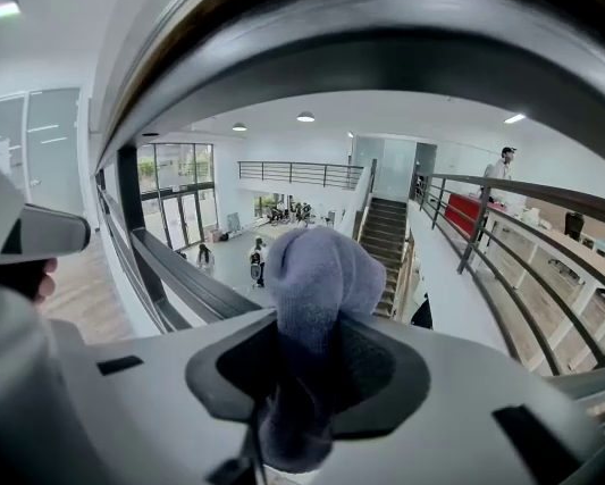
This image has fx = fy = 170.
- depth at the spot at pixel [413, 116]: 4.31m
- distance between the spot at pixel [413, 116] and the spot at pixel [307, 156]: 4.41m
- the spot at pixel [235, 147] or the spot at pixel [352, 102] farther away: the spot at pixel [235, 147]
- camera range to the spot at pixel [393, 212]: 5.33m
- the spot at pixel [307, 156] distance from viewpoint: 6.86m
